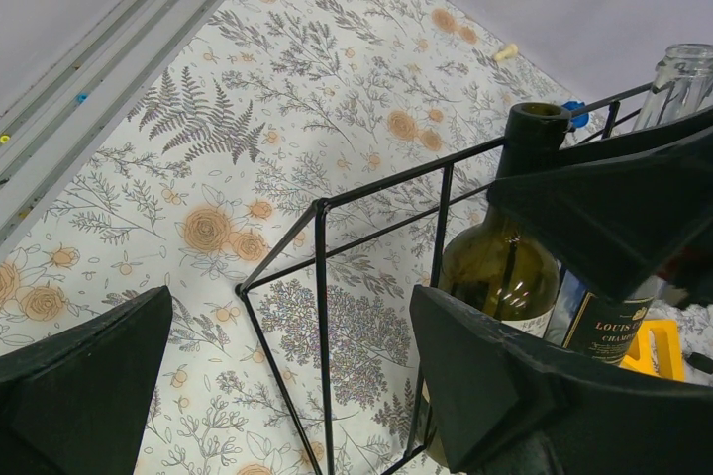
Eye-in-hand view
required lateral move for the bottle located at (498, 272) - Right
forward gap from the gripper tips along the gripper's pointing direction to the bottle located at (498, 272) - 0.069 m
